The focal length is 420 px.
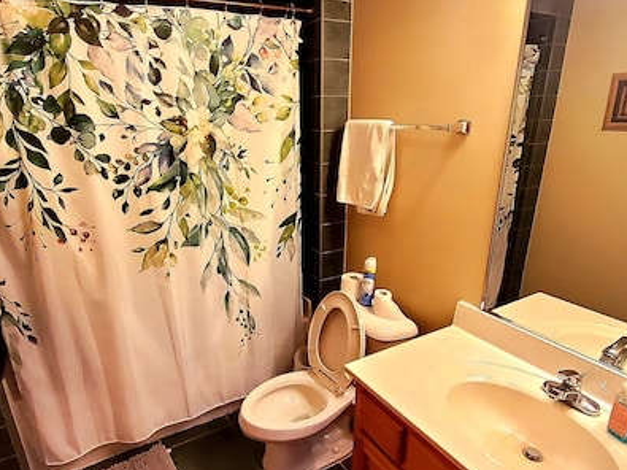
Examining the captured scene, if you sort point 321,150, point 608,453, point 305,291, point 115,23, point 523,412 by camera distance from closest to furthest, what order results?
1. point 608,453
2. point 523,412
3. point 115,23
4. point 321,150
5. point 305,291

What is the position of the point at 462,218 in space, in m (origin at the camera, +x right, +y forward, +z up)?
(0.52, 1.53, 0.05)

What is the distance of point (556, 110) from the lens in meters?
1.27

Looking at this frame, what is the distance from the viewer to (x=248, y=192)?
1839mm

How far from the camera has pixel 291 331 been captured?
7.13 feet

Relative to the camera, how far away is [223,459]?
1.82m

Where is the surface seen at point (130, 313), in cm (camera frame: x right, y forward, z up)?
(-76, 166, -33)

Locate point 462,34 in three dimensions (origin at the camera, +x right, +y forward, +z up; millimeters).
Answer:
(479, 1451, 648)

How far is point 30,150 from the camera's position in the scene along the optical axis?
137cm

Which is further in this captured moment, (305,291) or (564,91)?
(305,291)

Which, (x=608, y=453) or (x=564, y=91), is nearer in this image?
(x=608, y=453)

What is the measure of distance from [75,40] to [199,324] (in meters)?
1.19

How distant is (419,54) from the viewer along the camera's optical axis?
160 centimetres

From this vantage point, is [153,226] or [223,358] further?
[223,358]

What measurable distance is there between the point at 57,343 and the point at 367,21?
70.2 inches

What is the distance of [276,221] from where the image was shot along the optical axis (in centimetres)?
195

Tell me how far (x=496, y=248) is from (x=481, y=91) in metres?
0.51

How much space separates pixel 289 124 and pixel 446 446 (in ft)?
4.58

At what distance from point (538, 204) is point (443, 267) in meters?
0.41

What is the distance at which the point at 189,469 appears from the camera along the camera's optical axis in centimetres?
177

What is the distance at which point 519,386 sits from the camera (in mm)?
1221

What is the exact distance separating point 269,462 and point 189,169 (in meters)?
1.27

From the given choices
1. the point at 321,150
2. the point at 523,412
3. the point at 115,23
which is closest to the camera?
the point at 523,412
